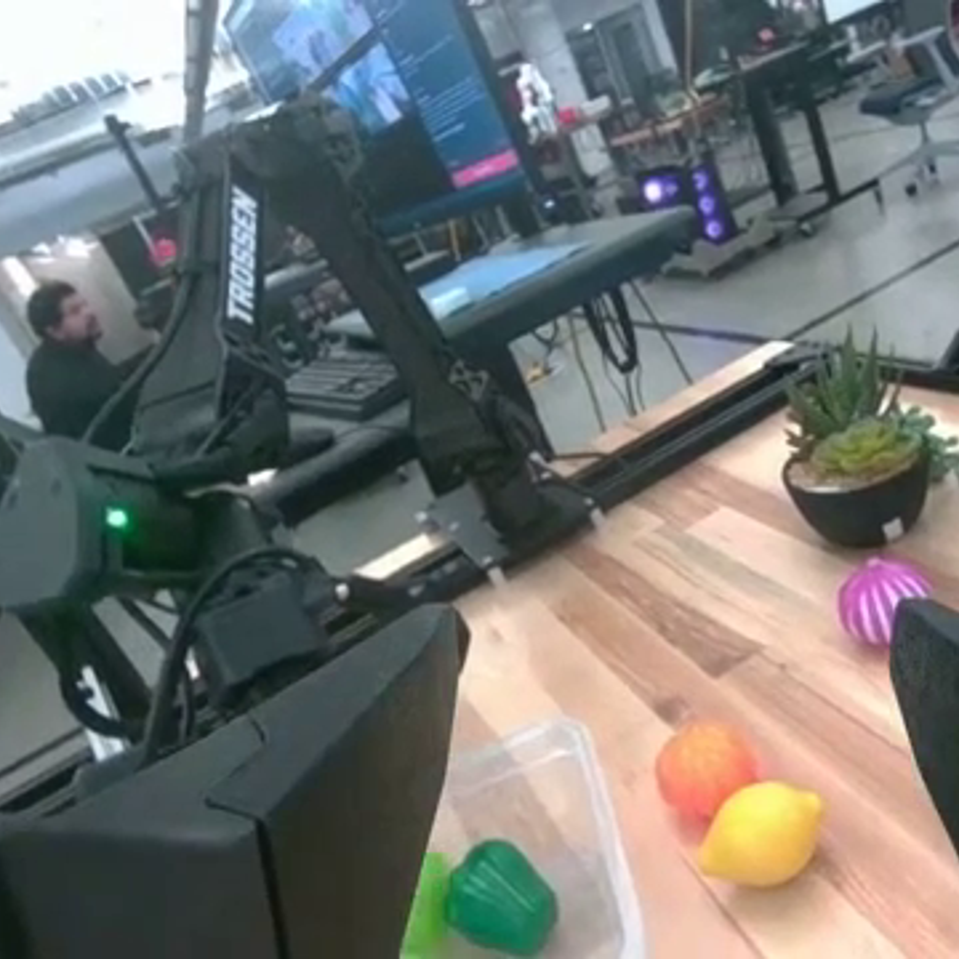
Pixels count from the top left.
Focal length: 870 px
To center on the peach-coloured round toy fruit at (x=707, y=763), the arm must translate right.
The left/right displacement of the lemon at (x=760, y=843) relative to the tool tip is 2.5 inches right.
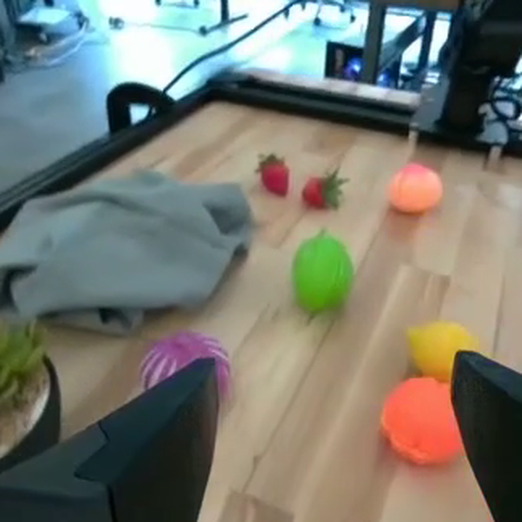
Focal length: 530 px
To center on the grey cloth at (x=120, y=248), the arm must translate left.
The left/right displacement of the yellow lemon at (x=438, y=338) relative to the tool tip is 3.6 inches right.
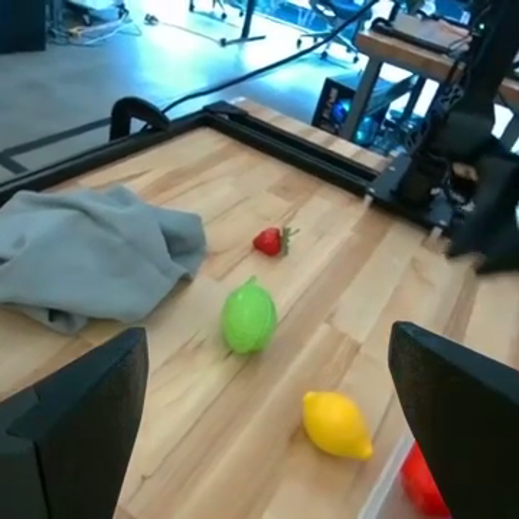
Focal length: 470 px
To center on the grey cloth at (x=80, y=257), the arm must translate left.
